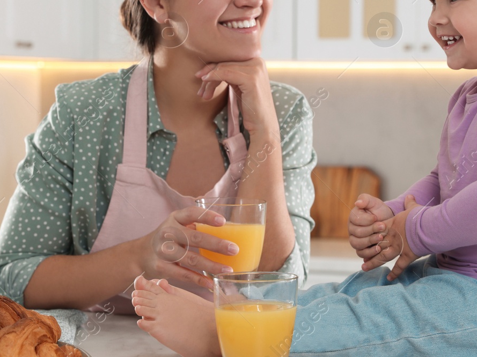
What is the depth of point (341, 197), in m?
3.043
